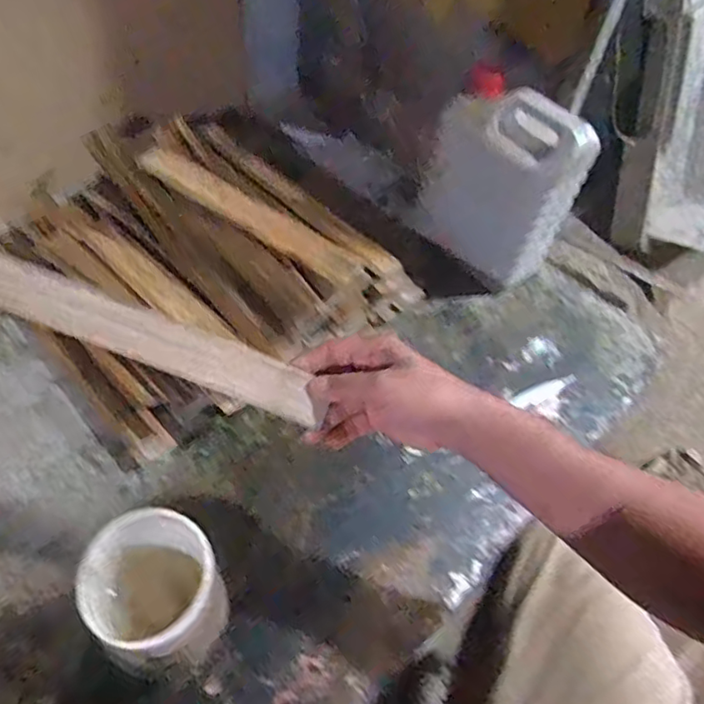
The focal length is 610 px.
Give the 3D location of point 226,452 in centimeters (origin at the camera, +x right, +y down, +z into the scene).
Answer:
(-13.3, 10.3, 63.9)

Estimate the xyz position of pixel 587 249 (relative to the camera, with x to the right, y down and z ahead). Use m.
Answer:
(0.431, -0.193, 1.143)

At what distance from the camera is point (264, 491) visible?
62.5 cm

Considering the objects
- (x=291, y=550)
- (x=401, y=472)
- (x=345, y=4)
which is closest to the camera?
(x=291, y=550)

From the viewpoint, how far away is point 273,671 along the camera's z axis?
52.2 centimetres

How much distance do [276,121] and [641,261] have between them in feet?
2.393

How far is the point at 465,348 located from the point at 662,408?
63.1 centimetres

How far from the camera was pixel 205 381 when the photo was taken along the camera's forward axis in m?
0.471

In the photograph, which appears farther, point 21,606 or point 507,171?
point 507,171

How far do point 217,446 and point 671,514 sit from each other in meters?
0.412

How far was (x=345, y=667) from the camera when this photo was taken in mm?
530

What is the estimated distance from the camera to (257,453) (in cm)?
64.5

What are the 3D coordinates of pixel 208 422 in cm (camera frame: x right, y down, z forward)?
(-15.4, 7.4, 65.1)

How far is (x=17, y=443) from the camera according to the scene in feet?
2.040

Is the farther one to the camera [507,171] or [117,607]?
[507,171]

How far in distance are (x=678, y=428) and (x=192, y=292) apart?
38.09 inches

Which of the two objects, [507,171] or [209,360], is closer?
[209,360]

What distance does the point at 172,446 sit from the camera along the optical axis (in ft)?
2.068

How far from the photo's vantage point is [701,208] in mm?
1247

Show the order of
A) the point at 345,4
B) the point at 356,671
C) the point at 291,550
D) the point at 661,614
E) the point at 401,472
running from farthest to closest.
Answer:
the point at 345,4 → the point at 401,472 → the point at 291,550 → the point at 356,671 → the point at 661,614

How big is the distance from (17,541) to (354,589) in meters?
0.316

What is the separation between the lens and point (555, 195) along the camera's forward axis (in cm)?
70.6

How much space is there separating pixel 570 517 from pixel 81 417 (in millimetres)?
482
